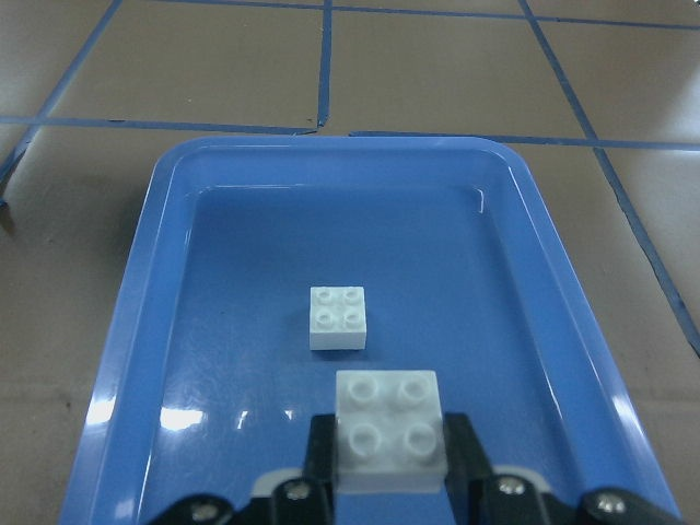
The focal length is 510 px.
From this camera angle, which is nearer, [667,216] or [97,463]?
[97,463]

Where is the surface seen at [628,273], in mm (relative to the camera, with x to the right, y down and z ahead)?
(186, 10, 346)

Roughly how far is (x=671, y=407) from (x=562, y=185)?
187 mm

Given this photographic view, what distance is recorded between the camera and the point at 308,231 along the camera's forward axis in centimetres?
35.6

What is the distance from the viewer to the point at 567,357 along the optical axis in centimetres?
28.0

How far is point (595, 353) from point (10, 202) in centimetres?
39.8

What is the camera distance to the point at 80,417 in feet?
0.86

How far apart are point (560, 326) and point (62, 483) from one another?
271mm

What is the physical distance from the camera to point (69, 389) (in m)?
0.27

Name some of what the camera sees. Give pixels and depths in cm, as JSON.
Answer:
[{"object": "held block", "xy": [389, 433], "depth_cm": 14.9}, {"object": "resting block", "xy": [338, 316], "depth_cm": 28.7}]

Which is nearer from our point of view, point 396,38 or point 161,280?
point 161,280

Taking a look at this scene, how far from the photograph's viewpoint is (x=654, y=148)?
44.1 cm

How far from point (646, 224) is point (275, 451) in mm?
311

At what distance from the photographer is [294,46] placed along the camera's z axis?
0.53m

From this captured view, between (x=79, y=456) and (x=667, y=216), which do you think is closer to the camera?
(x=79, y=456)

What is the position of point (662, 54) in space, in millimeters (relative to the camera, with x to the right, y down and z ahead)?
(337, -226, 554)

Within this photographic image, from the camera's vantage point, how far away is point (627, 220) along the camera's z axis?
380mm

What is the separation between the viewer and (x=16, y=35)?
0.52 metres
